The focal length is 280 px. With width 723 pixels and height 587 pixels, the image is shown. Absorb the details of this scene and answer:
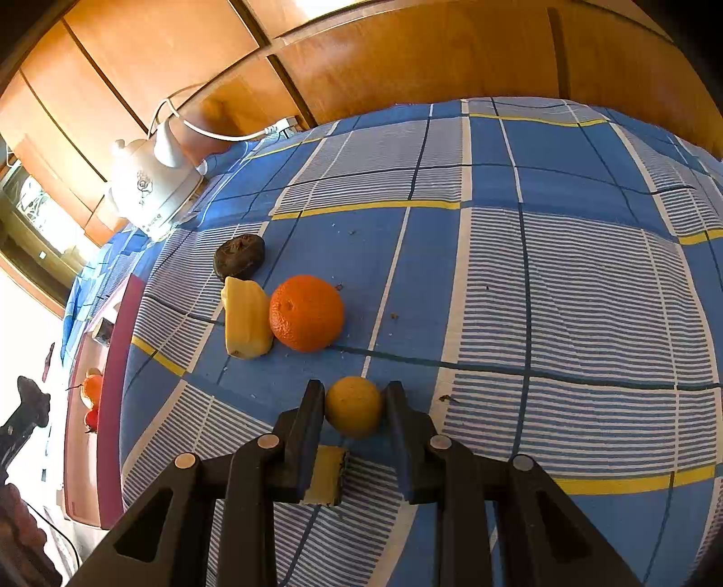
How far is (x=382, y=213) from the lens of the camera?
187 millimetres

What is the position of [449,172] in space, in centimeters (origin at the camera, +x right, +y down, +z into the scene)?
(7.2, -11.0, 18.5)

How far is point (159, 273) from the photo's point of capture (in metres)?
0.253

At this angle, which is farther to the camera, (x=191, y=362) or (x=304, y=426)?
(x=191, y=362)

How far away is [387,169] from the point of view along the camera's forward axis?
0.703 ft

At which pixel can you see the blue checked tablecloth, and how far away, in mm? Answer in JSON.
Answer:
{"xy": [542, 294], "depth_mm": 118}

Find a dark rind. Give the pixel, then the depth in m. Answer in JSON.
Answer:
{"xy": [326, 476], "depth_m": 0.100}

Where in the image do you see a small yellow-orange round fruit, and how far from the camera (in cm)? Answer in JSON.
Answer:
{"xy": [355, 406], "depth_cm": 10.4}

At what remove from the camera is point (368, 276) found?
0.165 meters

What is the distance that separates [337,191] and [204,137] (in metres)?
0.432

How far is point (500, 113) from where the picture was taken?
0.209 meters

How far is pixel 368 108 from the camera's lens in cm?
32.4

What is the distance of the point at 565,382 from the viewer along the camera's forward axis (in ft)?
0.309

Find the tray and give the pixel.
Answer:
(113, 406)

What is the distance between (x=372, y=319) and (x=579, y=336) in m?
0.110

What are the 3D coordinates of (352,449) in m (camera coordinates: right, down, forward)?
(-0.002, 0.061, 0.115)

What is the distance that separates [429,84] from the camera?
0.266 meters

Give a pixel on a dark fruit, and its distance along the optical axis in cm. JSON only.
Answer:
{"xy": [239, 256], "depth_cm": 19.5}

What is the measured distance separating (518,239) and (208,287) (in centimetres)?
24.4

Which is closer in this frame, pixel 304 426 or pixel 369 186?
pixel 304 426

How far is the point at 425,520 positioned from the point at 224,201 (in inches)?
14.44
